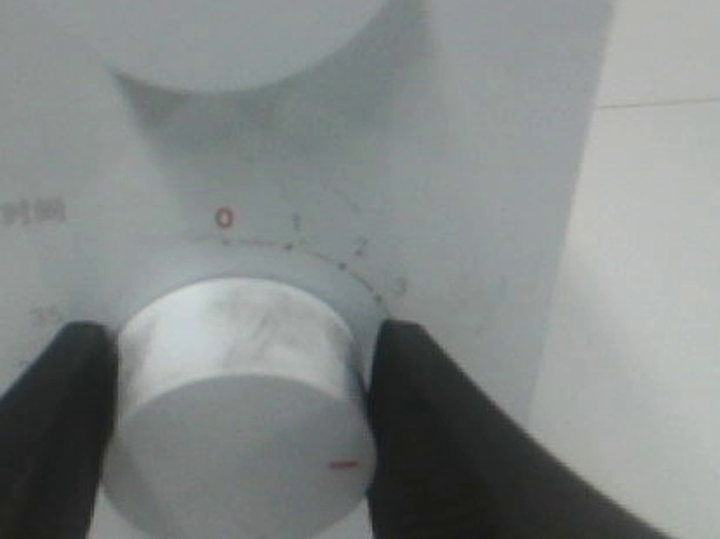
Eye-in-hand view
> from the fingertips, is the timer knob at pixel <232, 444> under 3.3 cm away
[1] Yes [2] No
1
